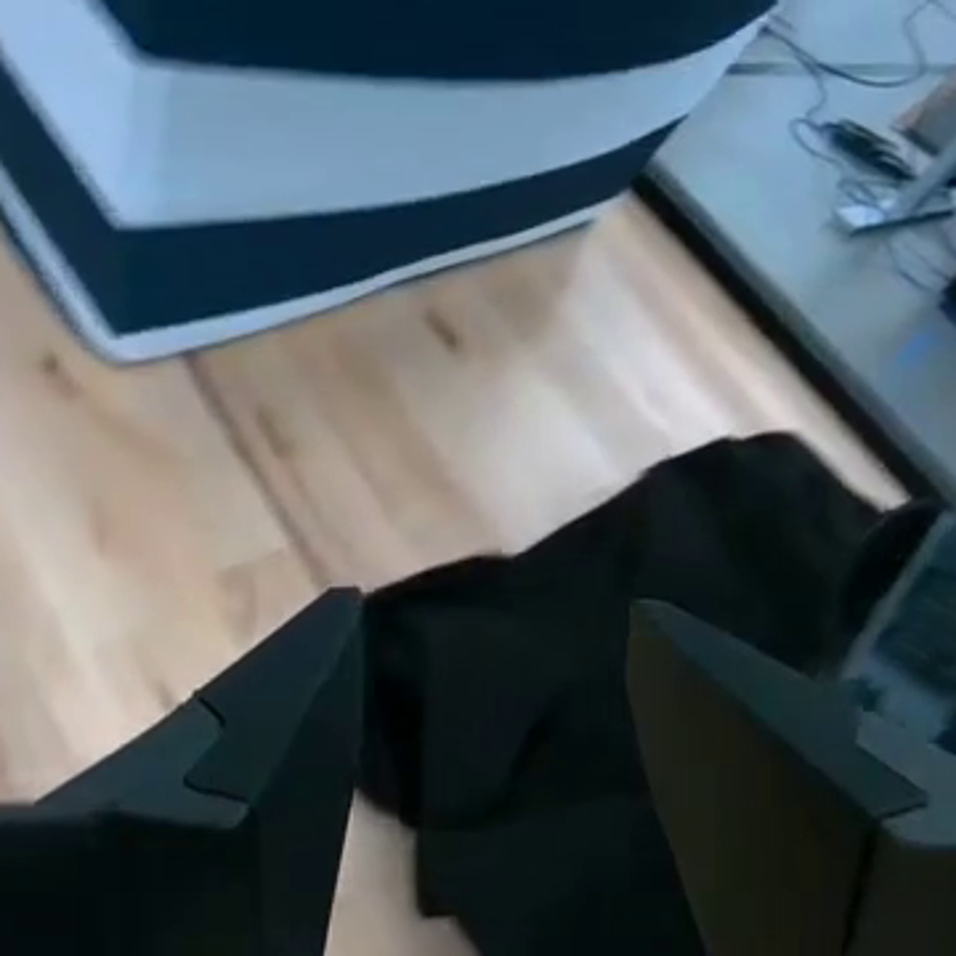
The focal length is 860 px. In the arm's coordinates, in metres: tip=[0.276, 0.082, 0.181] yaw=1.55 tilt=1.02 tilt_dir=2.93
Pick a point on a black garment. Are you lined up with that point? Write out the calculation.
Black garment: pixel (503, 766)
Where the gripper would land if lowered vertically: (262, 902)
Offset right in the picture: about 0.057 m
Offset up in the picture: about 0.031 m
Picture right, in the arm's axes = (cos(yaw), sin(yaw)) = (cos(1.55), sin(1.55)) = (0.021, 1.000)
Picture up, in the arm's axes = (-sin(yaw), cos(yaw)) = (-1.000, 0.021)
Move = offset right * picture right + offset up * picture up = 0.057 * (0.021, 1.000) + 0.031 * (-1.000, 0.021) = (-0.030, 0.058) m
Target = tip + move = (0.276, 0.082) + (-0.030, 0.058) = (0.246, 0.140) m
Distance to move = sqrt((-0.030)^2 + 0.058^2) = 0.065 m
Lined up (within 0.02 m)? 0.065 >= 0.02, so no
